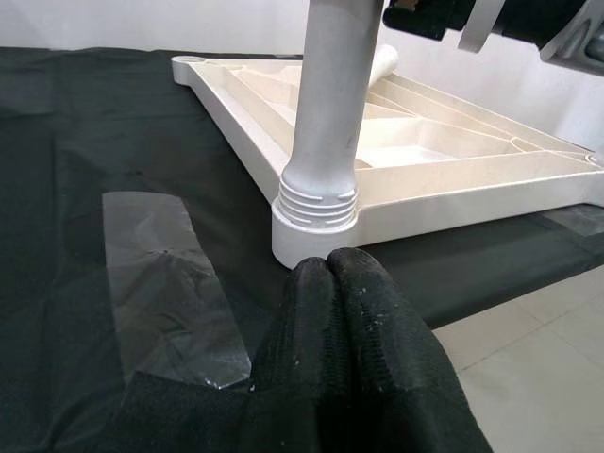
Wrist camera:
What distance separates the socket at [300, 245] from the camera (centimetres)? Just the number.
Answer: 22.5
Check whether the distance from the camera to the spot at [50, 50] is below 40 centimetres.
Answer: no
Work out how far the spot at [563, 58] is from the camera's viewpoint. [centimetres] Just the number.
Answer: 17.4
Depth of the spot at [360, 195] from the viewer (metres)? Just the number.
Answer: 0.248
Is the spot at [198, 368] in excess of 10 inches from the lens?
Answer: no
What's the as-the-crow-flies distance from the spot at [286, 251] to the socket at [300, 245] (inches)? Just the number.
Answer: 0.5
